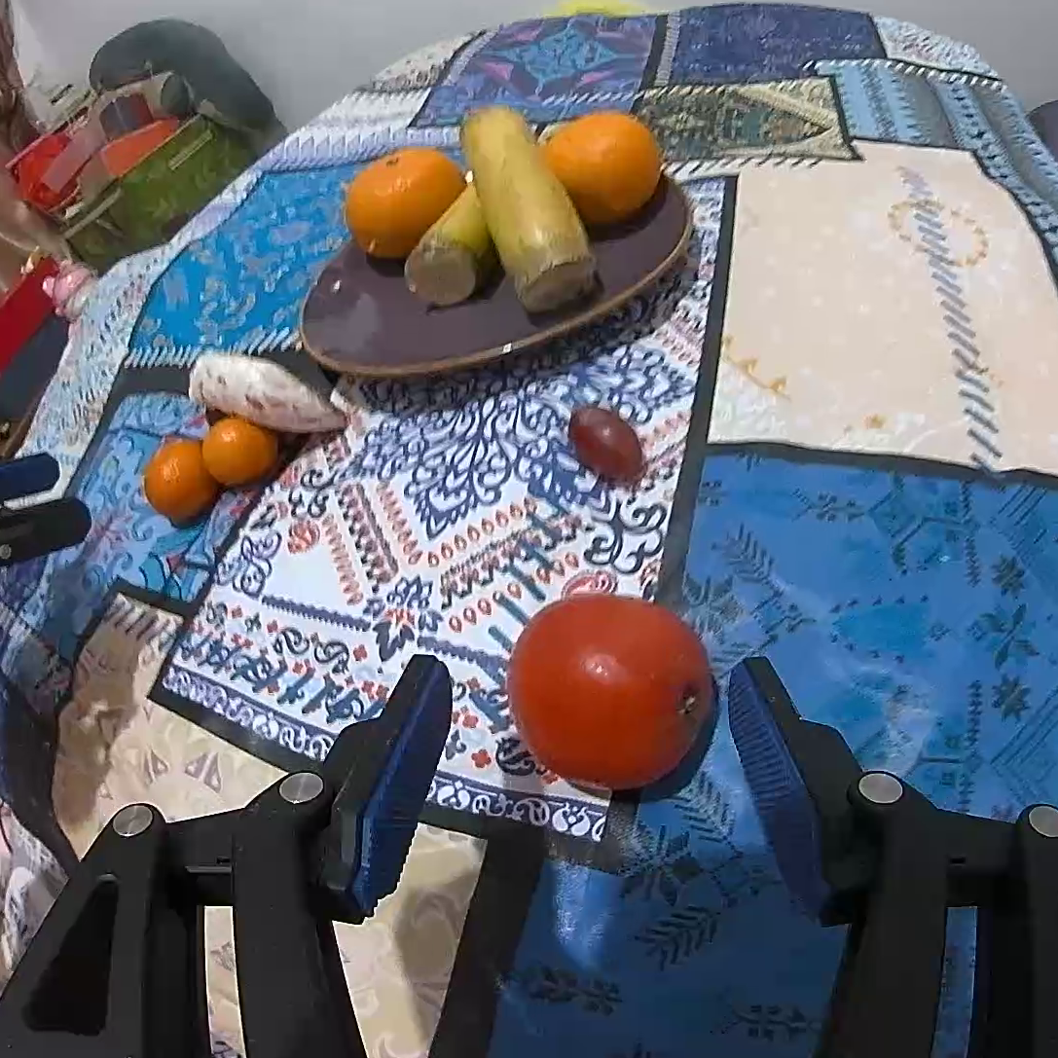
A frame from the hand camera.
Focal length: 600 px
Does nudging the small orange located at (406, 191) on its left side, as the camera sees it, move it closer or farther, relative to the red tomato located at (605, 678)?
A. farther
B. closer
B

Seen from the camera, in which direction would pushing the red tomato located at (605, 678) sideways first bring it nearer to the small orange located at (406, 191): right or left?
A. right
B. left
B

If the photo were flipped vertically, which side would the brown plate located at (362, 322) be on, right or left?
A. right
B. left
B

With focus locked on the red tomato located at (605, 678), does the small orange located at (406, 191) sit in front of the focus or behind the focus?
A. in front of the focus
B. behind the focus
B

